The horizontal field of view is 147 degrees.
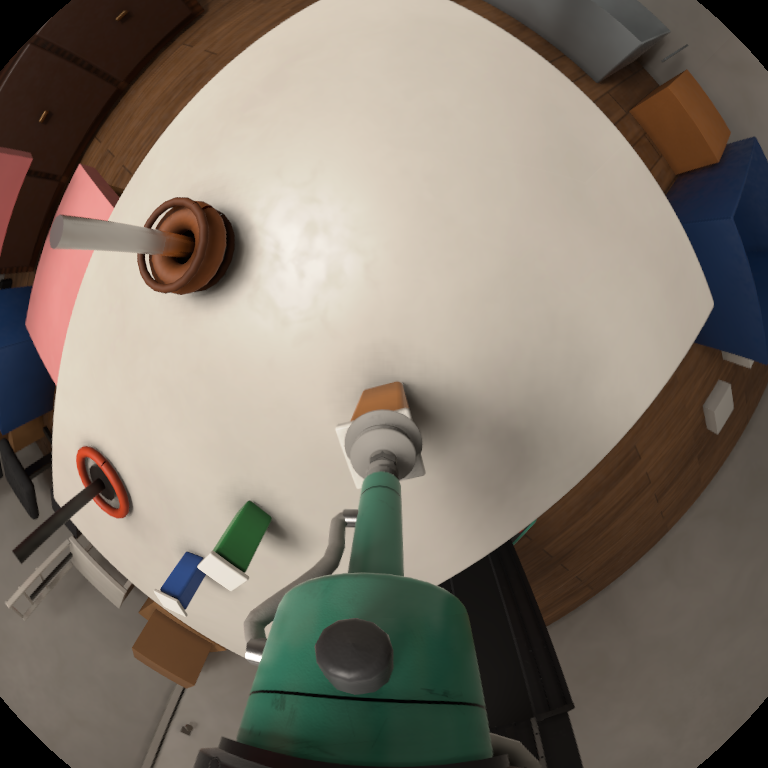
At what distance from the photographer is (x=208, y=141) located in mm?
194

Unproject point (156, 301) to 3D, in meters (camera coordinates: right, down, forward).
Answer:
(-0.240, -0.087, 0.243)

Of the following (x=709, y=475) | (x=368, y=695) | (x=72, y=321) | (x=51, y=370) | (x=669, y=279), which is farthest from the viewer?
(x=709, y=475)

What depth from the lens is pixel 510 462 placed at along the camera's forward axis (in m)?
0.28

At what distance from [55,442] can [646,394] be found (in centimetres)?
94.8

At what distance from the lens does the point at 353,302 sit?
0.24m

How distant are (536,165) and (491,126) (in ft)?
0.18

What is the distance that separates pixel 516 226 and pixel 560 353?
4.87 inches

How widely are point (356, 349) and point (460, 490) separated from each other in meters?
0.18

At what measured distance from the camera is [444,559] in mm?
322

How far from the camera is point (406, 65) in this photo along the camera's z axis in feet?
0.56

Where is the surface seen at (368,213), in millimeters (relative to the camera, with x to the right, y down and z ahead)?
(-13, -142, 220)

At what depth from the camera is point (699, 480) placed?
1139 millimetres

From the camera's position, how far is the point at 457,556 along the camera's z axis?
32.0cm

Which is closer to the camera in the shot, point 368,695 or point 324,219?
point 368,695

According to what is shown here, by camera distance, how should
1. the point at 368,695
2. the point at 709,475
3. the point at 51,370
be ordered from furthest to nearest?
the point at 709,475, the point at 51,370, the point at 368,695

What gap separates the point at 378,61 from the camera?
0.554 ft

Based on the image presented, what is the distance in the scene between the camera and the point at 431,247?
0.744 ft

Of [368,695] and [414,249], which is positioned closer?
[368,695]

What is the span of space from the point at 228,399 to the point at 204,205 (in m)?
0.18

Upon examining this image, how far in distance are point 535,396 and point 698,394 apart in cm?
172.9

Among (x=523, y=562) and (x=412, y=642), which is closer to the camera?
(x=412, y=642)

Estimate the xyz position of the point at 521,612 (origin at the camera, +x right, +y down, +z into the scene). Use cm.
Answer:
(34.2, 56.8, 53.4)
